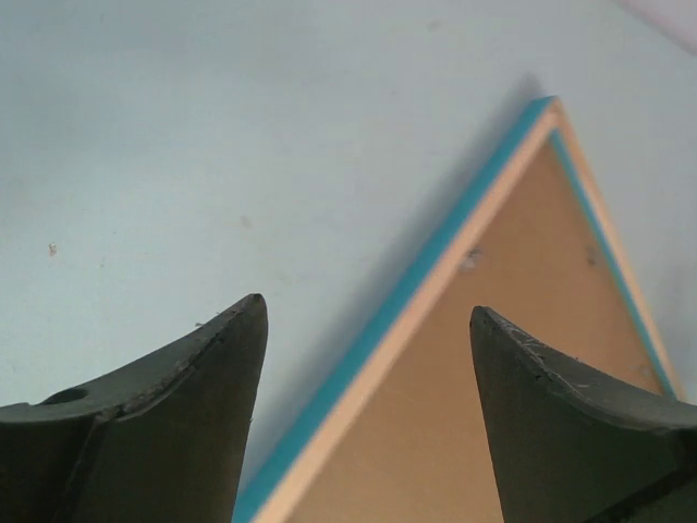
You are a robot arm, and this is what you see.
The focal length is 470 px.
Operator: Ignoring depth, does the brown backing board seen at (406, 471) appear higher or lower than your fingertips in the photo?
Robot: lower
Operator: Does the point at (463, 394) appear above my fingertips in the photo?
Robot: no
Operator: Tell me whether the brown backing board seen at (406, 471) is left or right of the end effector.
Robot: right
